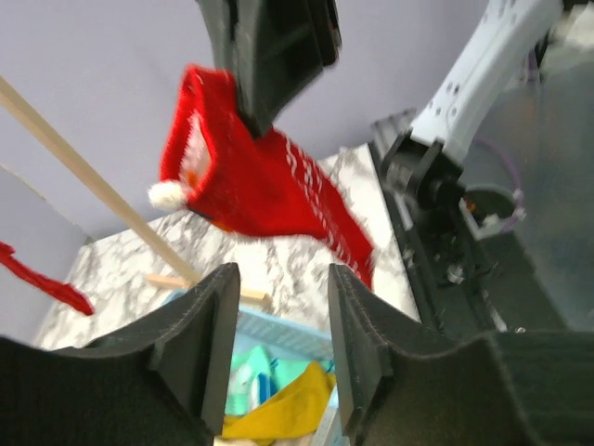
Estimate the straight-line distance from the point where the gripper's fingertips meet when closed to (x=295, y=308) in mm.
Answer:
388

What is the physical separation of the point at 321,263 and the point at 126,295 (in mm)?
398

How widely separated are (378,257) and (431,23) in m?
0.418

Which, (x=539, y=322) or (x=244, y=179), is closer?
(x=244, y=179)

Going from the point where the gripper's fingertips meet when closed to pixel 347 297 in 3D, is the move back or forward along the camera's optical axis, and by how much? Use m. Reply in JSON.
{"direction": "back", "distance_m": 0.045}

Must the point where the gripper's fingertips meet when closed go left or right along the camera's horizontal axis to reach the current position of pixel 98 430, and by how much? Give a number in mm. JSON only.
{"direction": "left", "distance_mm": 19}

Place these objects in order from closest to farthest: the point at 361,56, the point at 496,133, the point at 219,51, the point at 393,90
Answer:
1. the point at 219,51
2. the point at 496,133
3. the point at 361,56
4. the point at 393,90

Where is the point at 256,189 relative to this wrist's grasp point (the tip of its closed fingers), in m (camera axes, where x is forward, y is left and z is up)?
(-0.008, 0.010, 0.034)

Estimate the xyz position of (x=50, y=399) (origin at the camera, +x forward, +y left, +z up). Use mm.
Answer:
(37, 26, -18)

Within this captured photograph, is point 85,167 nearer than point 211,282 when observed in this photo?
No

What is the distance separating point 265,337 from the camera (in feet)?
1.572

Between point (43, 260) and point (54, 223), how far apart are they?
9.9 cm

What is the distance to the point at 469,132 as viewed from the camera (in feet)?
1.353

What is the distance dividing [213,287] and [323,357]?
350 mm

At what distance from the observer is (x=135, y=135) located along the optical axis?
2.407ft

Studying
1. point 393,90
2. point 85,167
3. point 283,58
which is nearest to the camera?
point 283,58

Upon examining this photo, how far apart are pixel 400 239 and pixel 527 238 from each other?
161mm

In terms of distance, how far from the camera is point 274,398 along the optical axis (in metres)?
0.412

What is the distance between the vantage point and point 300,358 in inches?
18.06

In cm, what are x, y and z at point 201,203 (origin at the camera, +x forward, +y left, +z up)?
(12.5, 3.4, 0.8)

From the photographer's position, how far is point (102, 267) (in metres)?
0.797

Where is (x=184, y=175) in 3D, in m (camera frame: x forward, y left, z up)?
(0.133, 0.043, 0.019)

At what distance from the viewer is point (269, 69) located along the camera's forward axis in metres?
0.170

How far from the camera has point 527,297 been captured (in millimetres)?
408

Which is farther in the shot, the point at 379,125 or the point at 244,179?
the point at 379,125

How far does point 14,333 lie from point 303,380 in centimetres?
62.1

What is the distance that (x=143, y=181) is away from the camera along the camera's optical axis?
0.814m
